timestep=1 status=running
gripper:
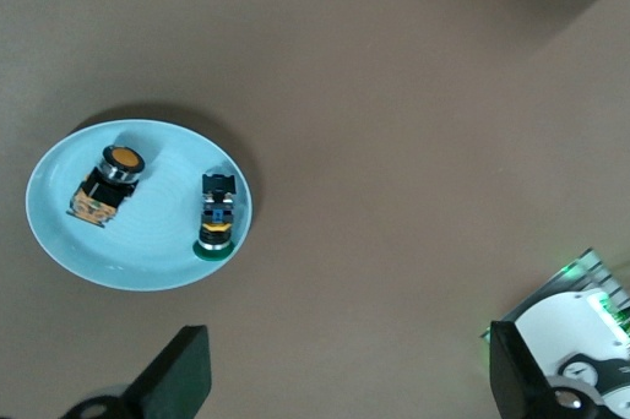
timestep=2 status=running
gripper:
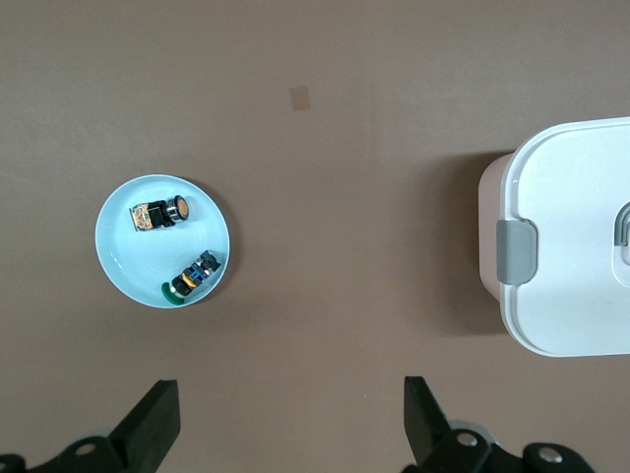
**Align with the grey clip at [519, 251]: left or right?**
right

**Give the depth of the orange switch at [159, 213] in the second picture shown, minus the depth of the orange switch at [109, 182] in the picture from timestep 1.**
101 mm

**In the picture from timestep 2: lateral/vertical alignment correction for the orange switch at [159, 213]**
197 mm to the left; 68 mm up

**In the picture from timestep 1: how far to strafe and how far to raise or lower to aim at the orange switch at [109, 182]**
220 mm to the left; 17 mm up

